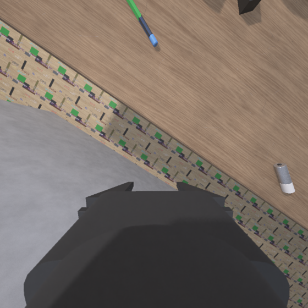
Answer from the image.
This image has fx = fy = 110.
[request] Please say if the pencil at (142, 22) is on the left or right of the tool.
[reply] left
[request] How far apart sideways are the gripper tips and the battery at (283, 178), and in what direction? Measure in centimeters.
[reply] 20.4 cm right
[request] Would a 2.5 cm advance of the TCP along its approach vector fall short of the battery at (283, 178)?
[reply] yes
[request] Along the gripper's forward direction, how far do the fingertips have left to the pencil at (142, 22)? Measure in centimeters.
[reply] 3.7 cm
